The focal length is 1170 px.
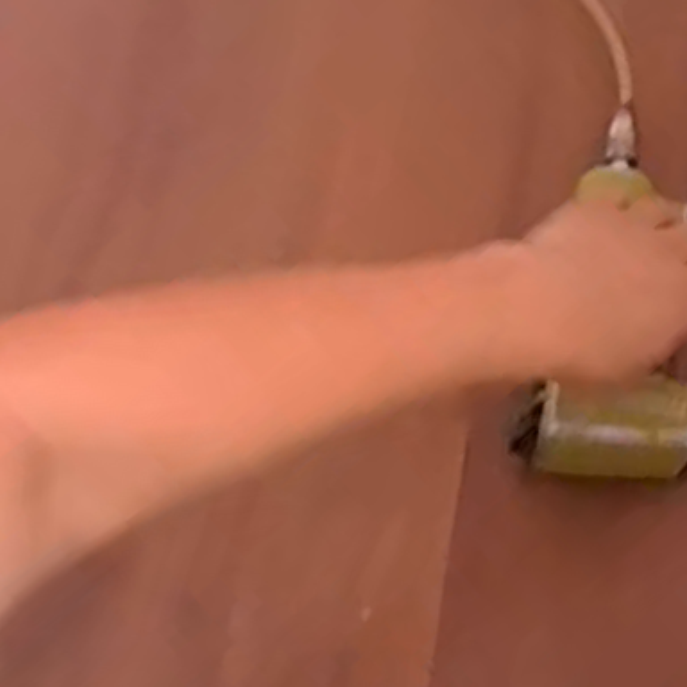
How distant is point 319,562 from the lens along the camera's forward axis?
2.278 ft

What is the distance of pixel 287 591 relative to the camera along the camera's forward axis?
0.69 metres

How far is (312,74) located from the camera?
0.90 meters

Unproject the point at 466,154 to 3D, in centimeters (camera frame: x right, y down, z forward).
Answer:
(8.7, -12.8, 83.4)

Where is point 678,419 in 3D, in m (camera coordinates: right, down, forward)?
(0.193, 0.042, 0.660)

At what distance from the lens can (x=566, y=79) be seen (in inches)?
32.57

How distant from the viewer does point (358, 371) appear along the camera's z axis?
0.46m

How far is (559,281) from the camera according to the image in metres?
0.53

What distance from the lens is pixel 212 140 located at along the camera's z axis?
90.1 centimetres

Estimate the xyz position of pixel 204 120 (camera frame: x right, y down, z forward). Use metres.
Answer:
(-0.096, -0.156, 0.910)

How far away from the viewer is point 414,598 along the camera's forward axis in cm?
67.9

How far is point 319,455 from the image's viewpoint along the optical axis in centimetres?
71.6
